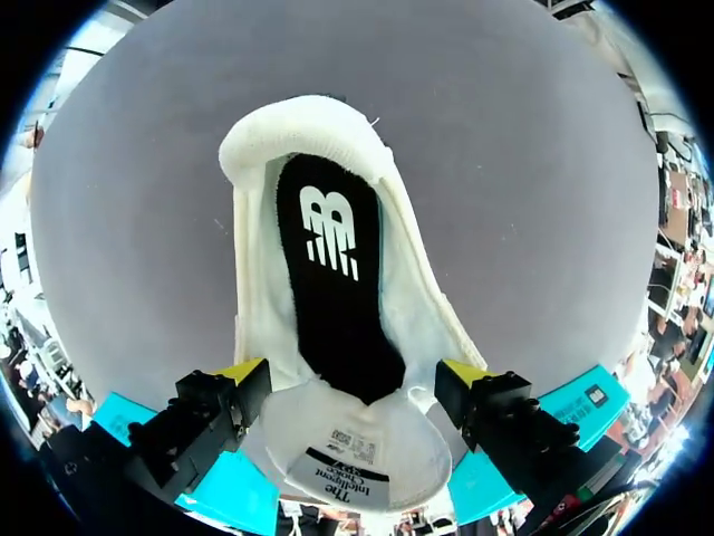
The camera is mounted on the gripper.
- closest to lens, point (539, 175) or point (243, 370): point (243, 370)
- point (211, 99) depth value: 13.0 centimeters
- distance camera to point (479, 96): 13.8 centimeters
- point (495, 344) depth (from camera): 22.3 centimeters
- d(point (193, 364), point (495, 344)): 35.2 centimeters
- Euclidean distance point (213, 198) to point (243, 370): 14.5 centimeters
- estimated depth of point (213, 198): 16.1 centimeters
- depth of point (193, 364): 21.8 centimeters
